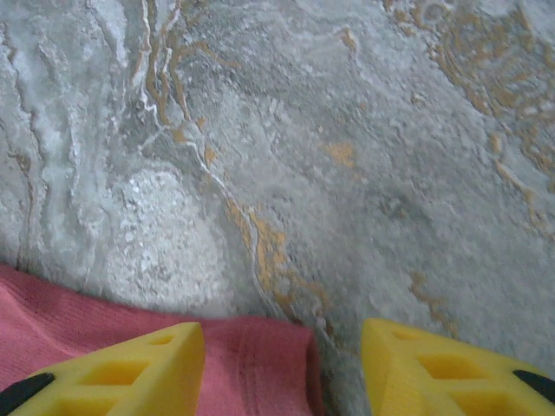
[INFO] true distance the spot at pixel column 225, row 145 to the spot at pixel column 243, row 361 (cm): 7.4
[INFO] the spot at pixel column 285, row 302 distance to camera (cm): 11.6
[INFO] the spot at pixel column 225, row 145 depth (cm): 12.4
[INFO] the spot at pixel column 285, row 119 depth (from camera) (cm): 11.9
[INFO] estimated 3D distance, the spot at pixel column 249, row 382 to the spot at pixel column 285, row 119 (cm): 8.7
